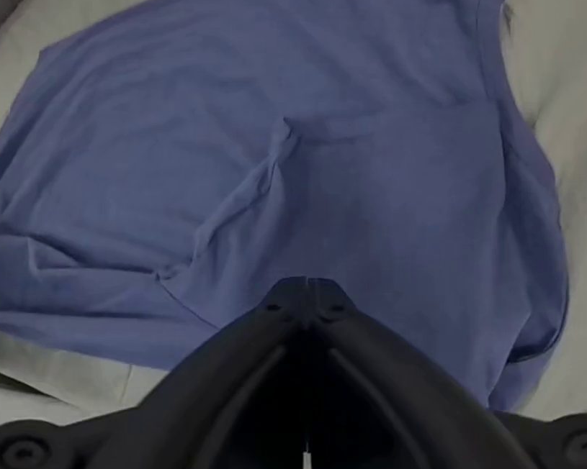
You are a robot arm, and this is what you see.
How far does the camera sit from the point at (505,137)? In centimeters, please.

22.4 centimeters.

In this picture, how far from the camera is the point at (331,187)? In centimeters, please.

It's about 25.6 centimeters away.

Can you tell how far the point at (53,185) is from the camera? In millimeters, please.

Close to 376 millimeters.

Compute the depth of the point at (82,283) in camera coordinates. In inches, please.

That's 11.6 inches.

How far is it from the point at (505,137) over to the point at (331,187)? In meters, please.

approx 0.113 meters

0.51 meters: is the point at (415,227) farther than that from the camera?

No

